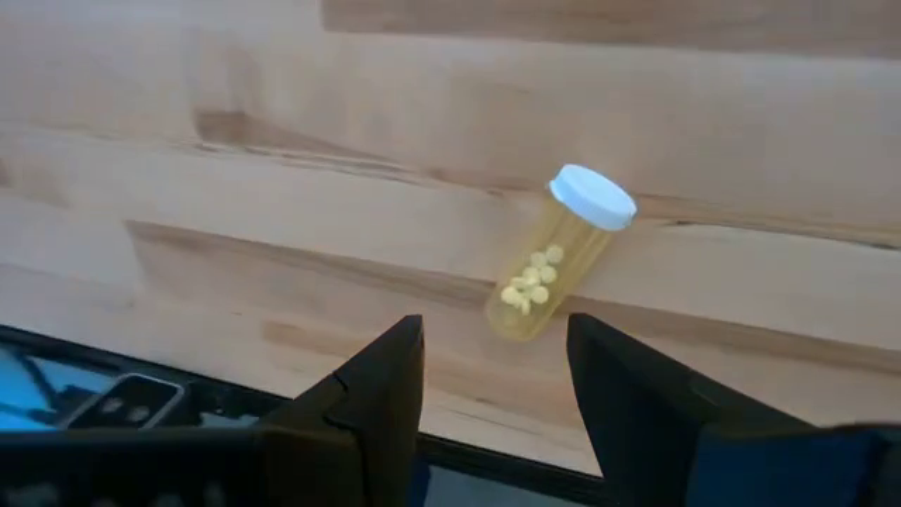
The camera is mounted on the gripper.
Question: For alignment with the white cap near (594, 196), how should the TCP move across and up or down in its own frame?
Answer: 0.031 m to the right, 0.023 m up

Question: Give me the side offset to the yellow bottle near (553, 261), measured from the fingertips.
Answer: 0.025 m to the right

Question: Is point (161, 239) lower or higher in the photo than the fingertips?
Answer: Higher

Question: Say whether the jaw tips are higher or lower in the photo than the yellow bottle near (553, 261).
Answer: Lower

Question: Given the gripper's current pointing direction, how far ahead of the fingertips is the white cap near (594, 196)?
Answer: Roughly 0.042 m

